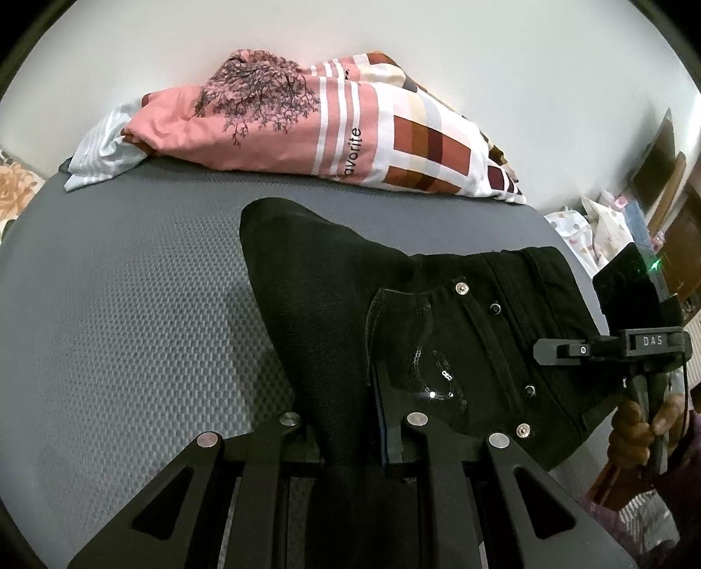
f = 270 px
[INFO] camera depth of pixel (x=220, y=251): 0.227 m
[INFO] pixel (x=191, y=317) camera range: 0.182 m
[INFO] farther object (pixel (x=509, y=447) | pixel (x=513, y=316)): pixel (x=513, y=316)
